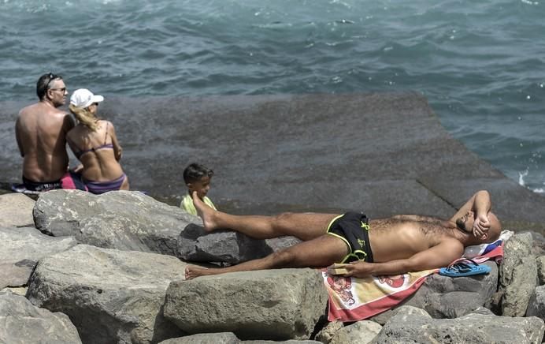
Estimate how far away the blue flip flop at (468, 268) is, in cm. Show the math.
Edges: (438, 272), (490, 267)
Actual size ≈ 36.9 cm
Apparent size = √((490 - 438)² + (272 - 267)²) = 52 px
Focal length ≈ 1540 px
Distance from the camera = focal length · actual size / apparent size = 1540 · 36.9 / 52 = 1092.8 cm
